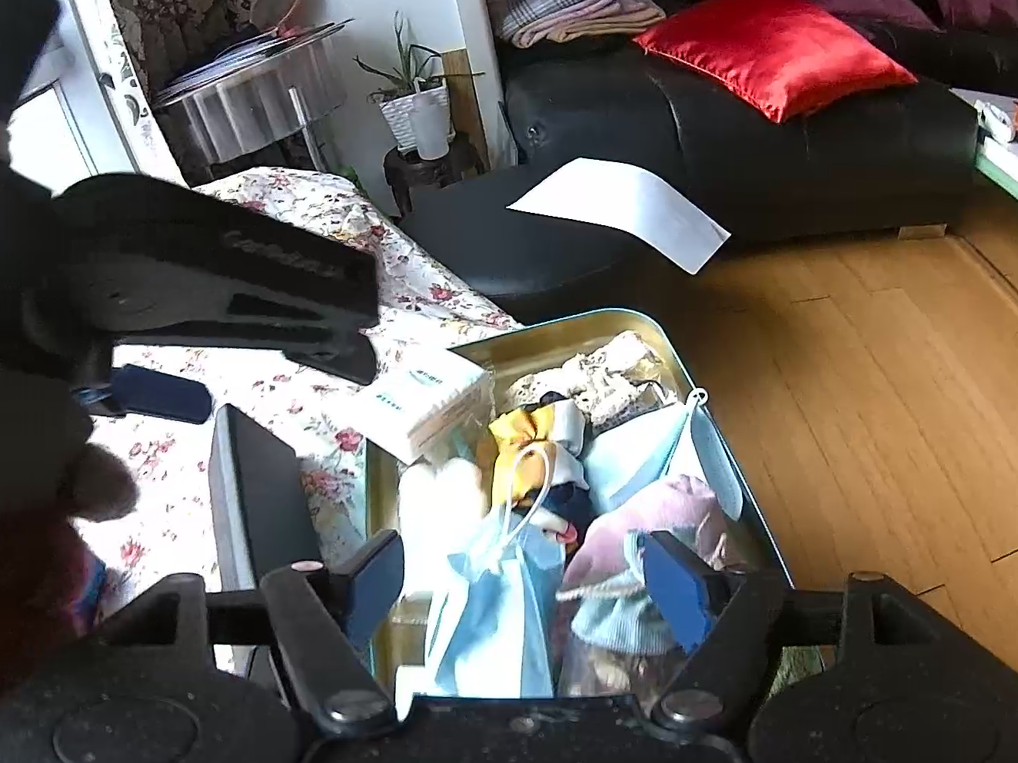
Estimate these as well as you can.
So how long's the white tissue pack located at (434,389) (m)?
0.075 metres
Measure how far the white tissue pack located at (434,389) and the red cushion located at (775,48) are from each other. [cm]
90.8 centimetres
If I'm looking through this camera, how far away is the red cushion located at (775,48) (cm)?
79.6 centimetres
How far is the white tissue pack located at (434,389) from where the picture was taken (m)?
0.329 metres
